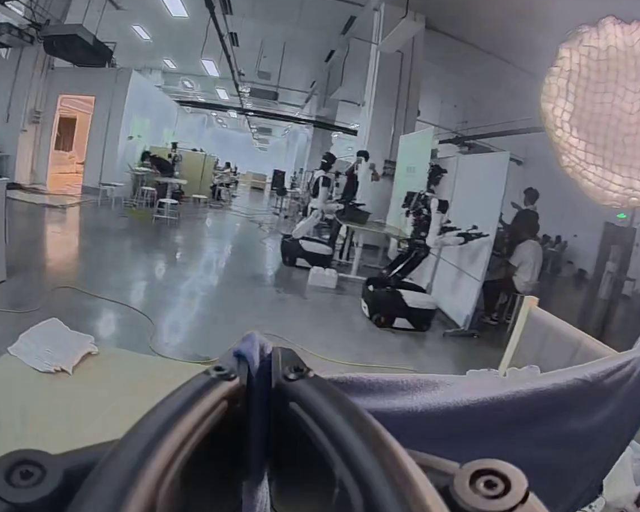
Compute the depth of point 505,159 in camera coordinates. roughly 2.57 m
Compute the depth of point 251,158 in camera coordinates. roughly 7.04 m
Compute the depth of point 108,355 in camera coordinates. roughly 0.89 m
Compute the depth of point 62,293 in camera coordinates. roughly 1.92 m
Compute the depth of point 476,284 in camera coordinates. roughly 2.88 m
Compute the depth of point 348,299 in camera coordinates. roughly 3.49 m
